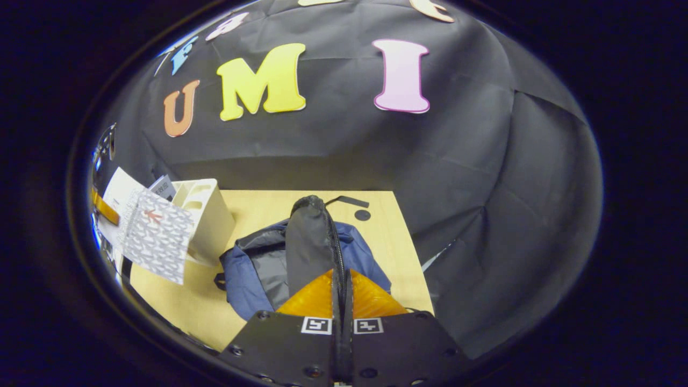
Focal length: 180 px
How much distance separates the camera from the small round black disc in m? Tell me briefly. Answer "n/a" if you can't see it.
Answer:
It's 0.604 m away.
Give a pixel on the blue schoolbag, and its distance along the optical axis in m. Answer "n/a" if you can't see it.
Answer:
(242,279), 0.360 m
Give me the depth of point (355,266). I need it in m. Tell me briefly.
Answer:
Roughly 0.394 m from the viewpoint.
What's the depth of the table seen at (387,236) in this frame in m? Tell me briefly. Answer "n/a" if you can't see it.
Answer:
It's 0.523 m away.
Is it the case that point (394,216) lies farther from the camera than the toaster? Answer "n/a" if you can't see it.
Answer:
n/a
